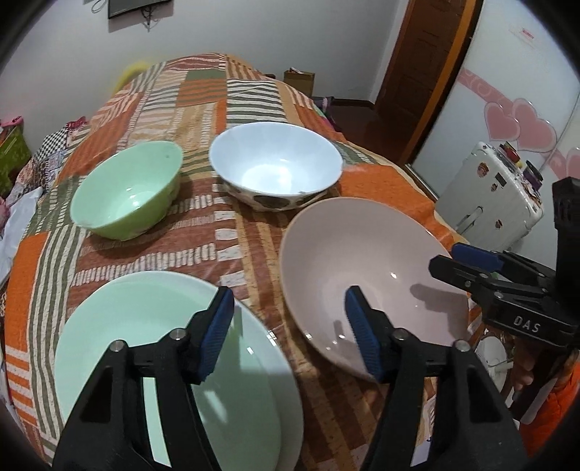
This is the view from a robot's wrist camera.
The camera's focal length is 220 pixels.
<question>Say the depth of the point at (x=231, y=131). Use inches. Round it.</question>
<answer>10</answer>
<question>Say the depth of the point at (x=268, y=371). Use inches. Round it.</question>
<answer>4</answer>
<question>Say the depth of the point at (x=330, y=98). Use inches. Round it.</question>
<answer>52</answer>
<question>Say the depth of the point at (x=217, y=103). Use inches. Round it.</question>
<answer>15</answer>
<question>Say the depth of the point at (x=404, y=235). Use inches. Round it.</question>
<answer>7</answer>
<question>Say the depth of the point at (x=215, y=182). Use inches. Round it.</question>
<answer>10</answer>
